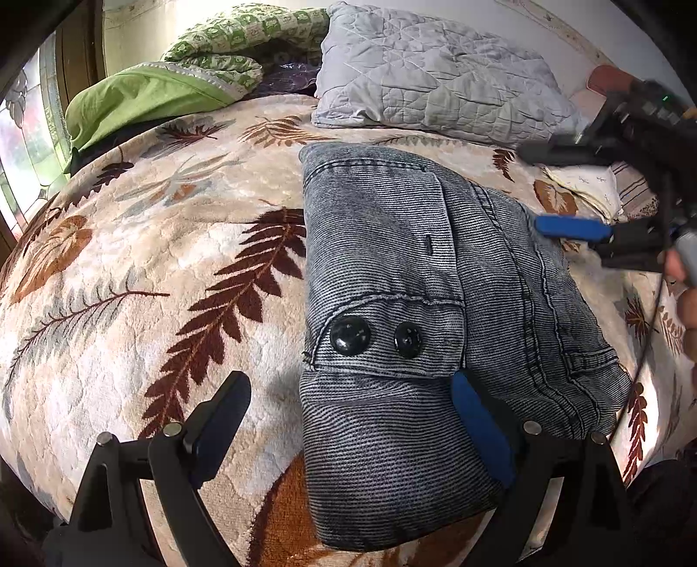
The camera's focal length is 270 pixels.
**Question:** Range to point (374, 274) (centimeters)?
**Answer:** 10.8 centimeters

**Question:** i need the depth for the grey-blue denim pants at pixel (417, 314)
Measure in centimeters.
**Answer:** 10.6 centimeters

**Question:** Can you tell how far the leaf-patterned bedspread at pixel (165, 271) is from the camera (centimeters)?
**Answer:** 16.2 centimeters

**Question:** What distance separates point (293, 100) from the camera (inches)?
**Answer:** 16.8 inches

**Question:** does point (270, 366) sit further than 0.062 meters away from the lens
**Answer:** yes

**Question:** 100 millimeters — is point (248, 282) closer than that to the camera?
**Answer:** no

